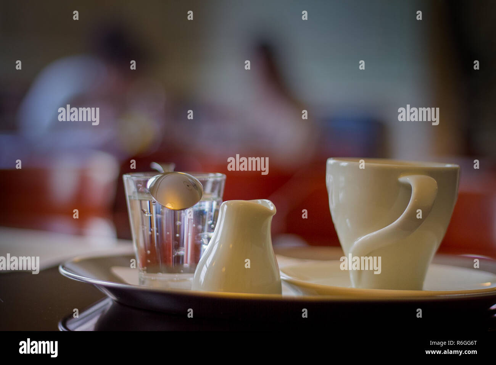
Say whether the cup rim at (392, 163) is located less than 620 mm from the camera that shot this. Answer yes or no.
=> Yes.
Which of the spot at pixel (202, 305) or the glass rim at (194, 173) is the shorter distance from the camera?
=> The spot at pixel (202, 305).
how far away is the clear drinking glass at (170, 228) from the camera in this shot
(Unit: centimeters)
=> 46.2 cm.
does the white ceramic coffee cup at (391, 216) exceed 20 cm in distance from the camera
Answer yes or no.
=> Yes.
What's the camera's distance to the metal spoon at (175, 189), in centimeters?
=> 43.4 cm.
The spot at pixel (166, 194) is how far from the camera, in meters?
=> 0.433 m.
